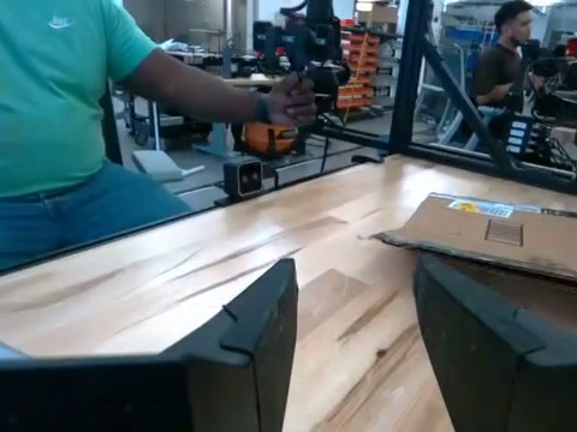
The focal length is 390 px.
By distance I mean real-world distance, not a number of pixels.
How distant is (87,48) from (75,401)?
2.411ft

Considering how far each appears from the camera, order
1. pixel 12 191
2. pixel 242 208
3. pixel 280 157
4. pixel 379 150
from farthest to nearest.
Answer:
pixel 280 157 → pixel 379 150 → pixel 12 191 → pixel 242 208

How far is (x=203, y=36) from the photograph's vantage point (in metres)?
4.218

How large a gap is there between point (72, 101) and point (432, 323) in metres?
0.708

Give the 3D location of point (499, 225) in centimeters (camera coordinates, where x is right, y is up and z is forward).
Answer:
(25.0, -1.1, 43.9)

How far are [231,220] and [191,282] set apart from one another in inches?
5.33

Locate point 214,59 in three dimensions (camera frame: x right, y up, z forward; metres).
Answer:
(-0.676, 1.459, 3.676)

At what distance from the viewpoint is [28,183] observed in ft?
2.066

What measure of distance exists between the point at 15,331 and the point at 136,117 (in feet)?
13.079

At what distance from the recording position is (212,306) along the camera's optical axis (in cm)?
31.7

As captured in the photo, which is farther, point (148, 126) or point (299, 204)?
point (148, 126)

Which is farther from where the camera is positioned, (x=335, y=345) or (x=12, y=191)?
(x=12, y=191)

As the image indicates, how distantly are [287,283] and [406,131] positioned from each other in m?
0.774

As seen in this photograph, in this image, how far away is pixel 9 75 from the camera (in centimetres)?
57.7

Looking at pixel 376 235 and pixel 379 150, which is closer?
pixel 376 235

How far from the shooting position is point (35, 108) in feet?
1.991

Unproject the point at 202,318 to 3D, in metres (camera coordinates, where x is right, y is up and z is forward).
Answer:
(-0.064, -0.078, 0.303)

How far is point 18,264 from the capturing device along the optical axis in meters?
0.372

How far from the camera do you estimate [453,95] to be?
709mm

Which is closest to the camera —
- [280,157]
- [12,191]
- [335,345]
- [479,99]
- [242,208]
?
[335,345]

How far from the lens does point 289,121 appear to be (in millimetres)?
695

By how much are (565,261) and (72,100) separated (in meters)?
0.714

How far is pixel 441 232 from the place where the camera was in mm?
421
